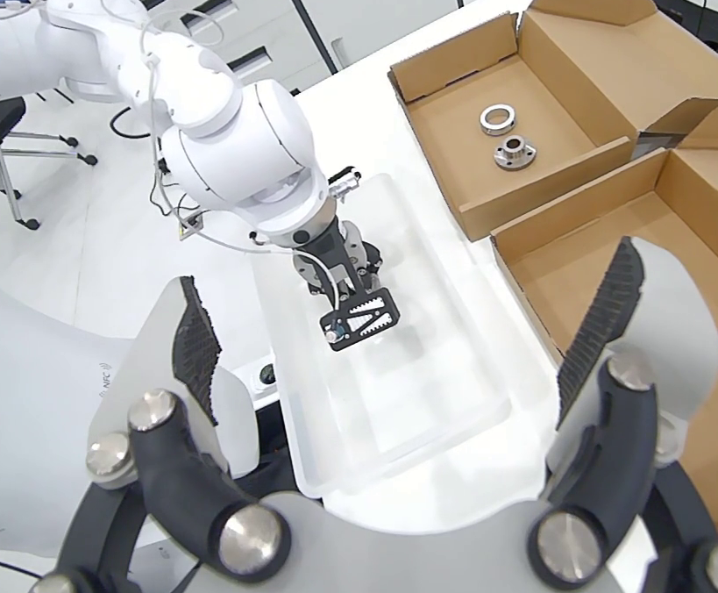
If I'm looking through this camera, how far away is the surface at (x=112, y=453)? Roughly is fine. Say it as you would aloud. -> Eight centimetres.
Depth to the surface at (x=379, y=448), please. Roughly is fine. Say it as you would aloud. -> Forty-six centimetres.
what's the real distance the surface at (x=572, y=156) to the surface at (x=88, y=317)
Roughly is fine. Say it as you would aloud. -> Two hundred five centimetres.
From where this photo was taken, how far away is the surface at (x=572, y=156)? Roughly is fine. Say it as you would aloud. -> Fifty-one centimetres.
what depth is the surface at (x=88, y=317) at
Roughly is fine. Say it as you would aloud. -> One hundred ninety-six centimetres.
Tell me the distance from the camera to the surface at (x=17, y=581). Roughly is fine. Say it as you would aloud. -> One hundred fifty-eight centimetres.
Need depth of the surface at (x=678, y=109) from the camera. Roughly is fine. Say it as you would aloud. -> Thirty-nine centimetres.
